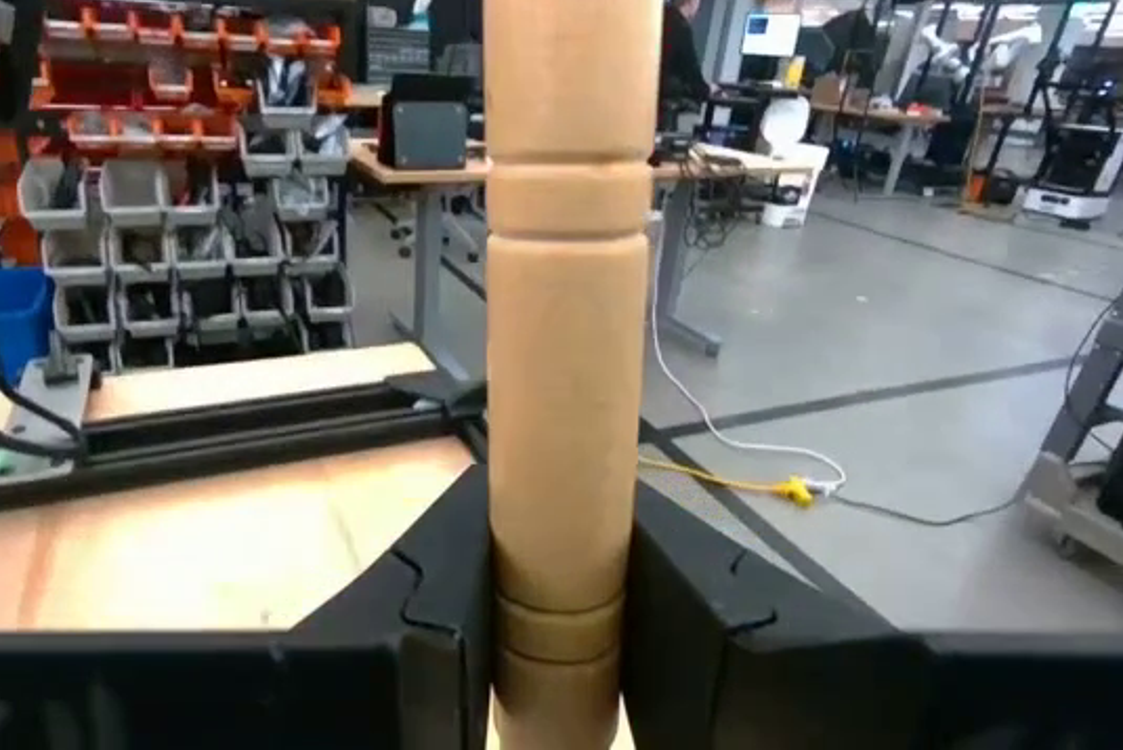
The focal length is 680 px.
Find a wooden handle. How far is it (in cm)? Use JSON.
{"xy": [569, 43], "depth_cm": 6.4}
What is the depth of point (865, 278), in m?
3.963
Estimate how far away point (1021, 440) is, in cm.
237.3
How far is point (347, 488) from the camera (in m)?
0.492
